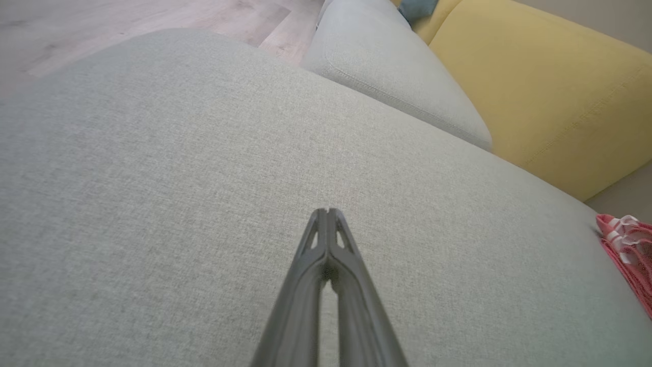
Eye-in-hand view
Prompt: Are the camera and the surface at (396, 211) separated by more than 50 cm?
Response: no

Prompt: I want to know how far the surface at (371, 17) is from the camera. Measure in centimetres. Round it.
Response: The camera is 99 cm from the surface at (371, 17).

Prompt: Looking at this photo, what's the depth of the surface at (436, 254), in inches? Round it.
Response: 9 in from the camera.

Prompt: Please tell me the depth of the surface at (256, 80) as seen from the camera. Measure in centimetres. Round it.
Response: 31 cm.

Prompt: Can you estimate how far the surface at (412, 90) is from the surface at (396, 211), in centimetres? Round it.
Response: I get 50 cm.

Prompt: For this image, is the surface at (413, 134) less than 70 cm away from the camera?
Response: yes

